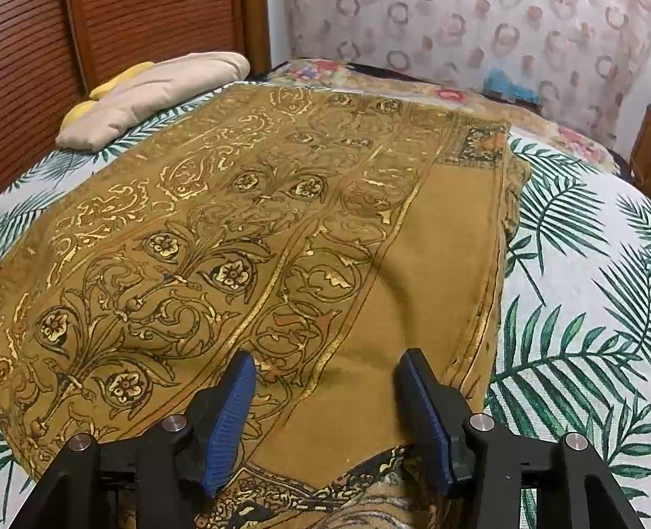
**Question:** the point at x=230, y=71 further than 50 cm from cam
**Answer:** no

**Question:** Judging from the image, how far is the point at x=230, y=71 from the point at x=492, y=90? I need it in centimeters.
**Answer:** 170.3 cm

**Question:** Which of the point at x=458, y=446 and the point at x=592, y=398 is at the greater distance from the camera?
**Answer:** the point at x=592, y=398

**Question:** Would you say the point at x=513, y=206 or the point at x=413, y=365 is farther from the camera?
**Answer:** the point at x=513, y=206

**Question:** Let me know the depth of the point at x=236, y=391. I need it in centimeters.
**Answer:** 9.0 cm

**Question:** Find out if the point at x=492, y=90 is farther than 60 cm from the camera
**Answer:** yes

